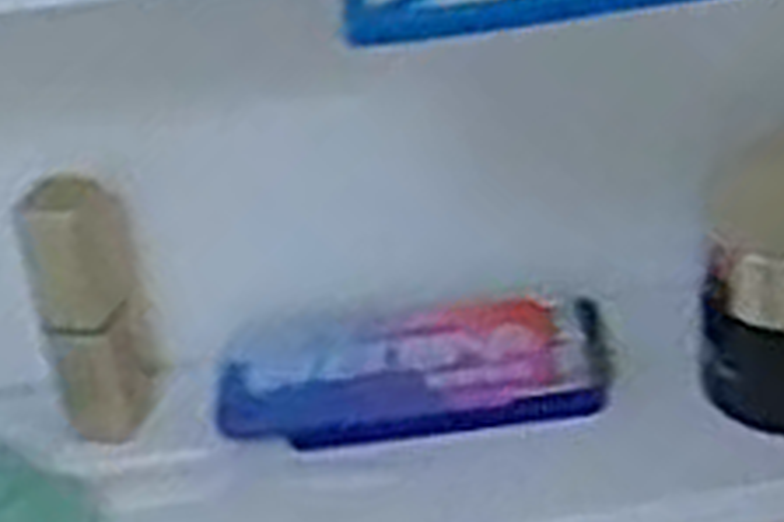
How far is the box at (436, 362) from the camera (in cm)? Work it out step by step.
Edges: (215, 398), (609, 349)
Physical size ≈ 11.4 cm
Size in pixels = √((609 - 215)² + (398 - 349)²) = 397 px
Focal length ≈ 1980 px
Distance = focal length × physical size / size in pixels = 1980 × 11.4 / 397 = 56.9 cm
